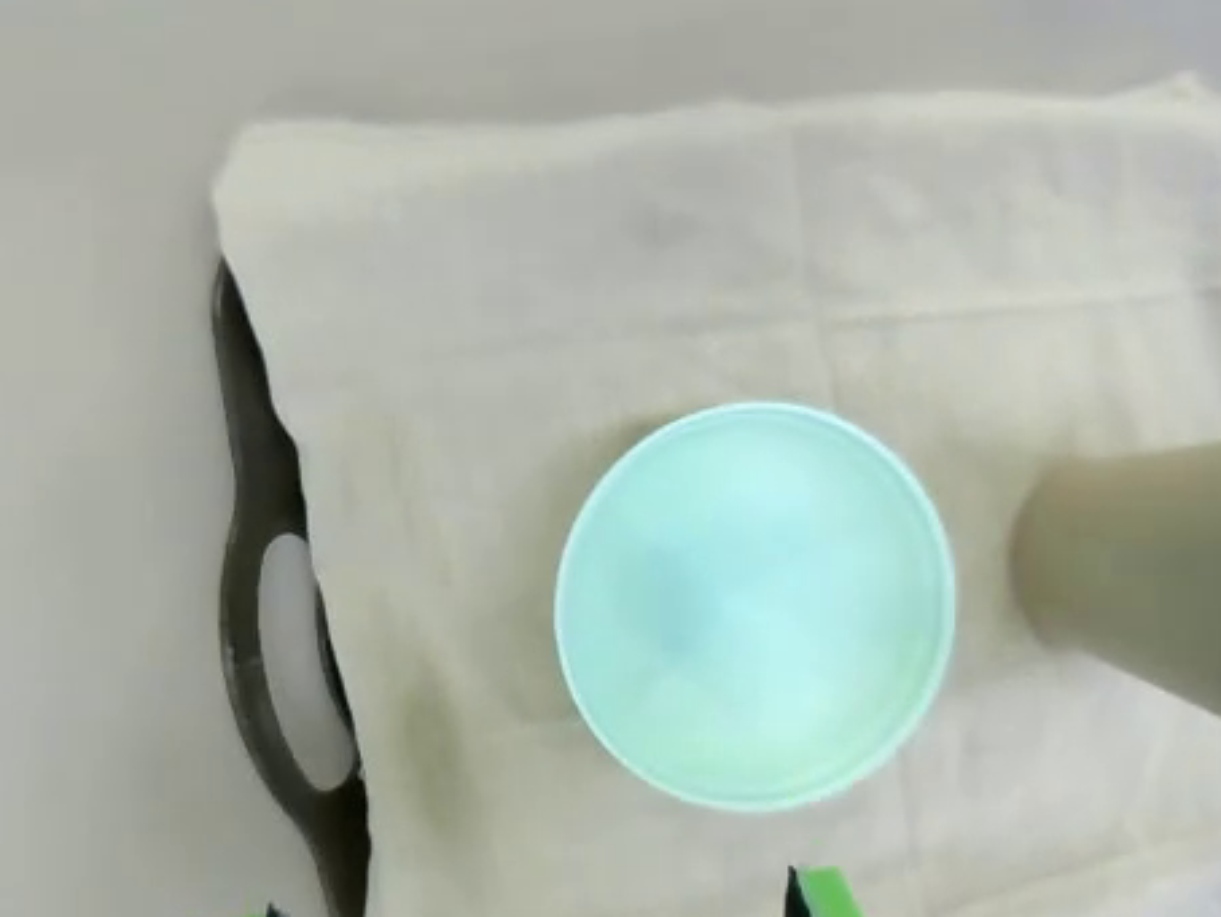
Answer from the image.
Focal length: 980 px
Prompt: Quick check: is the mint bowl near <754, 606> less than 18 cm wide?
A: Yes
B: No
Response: A

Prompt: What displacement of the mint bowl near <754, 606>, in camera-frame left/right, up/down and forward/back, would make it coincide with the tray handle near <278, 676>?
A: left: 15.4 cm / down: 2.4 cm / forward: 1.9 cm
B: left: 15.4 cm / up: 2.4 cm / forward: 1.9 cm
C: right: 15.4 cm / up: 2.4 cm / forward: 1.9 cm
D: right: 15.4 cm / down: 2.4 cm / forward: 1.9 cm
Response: A

